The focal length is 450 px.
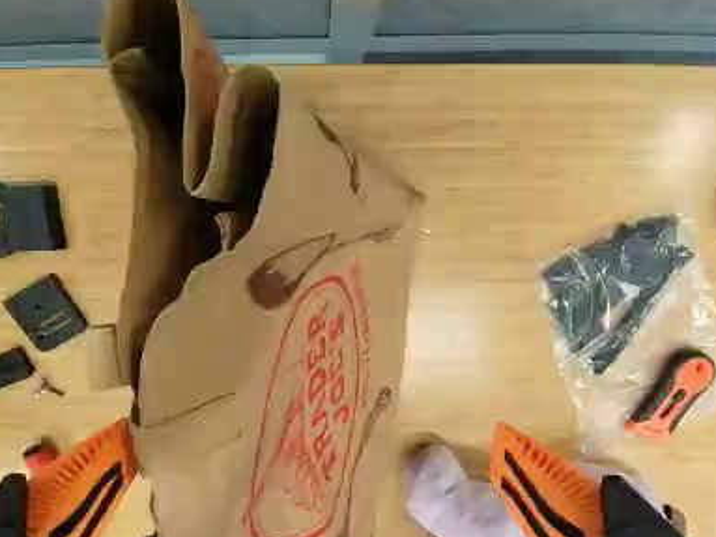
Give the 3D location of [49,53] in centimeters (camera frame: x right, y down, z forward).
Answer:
(-30.3, -21.0, 43.9)

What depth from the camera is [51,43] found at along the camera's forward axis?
43.5 cm

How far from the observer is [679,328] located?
49.1cm

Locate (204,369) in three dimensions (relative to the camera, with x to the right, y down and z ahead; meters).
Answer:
(-0.057, 0.037, 0.155)

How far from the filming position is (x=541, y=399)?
1.608 feet

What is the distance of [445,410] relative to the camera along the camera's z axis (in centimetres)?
48.2

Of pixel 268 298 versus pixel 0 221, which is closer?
pixel 268 298

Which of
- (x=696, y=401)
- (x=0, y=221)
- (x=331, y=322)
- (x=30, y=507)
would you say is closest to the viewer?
(x=30, y=507)

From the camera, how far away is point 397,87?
0.43 m

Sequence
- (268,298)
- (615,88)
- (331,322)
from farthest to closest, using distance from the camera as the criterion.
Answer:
(615,88) → (331,322) → (268,298)

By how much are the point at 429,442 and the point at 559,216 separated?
0.27 m

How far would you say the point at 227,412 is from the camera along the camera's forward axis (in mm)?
169

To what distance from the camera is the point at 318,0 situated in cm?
38.0

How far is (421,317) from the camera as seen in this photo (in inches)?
18.34

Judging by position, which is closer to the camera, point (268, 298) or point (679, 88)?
point (268, 298)

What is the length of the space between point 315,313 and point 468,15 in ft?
1.03

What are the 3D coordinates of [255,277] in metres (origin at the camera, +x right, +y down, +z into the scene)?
(-0.042, 0.004, 0.178)

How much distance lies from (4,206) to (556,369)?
57.4 centimetres

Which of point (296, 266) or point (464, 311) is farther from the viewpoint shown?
point (464, 311)

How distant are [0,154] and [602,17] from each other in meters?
0.56

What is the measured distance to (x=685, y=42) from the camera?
0.51m

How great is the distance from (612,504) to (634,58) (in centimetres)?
53.8

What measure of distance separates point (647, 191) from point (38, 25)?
1.891ft
